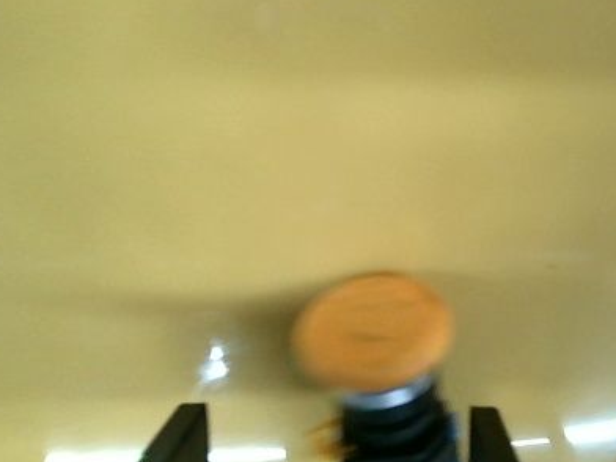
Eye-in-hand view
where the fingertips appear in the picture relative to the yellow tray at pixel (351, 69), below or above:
Below.
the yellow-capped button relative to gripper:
1 centimetre right, 3 centimetres up, 1 centimetre back.
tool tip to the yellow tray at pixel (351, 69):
10 centimetres.
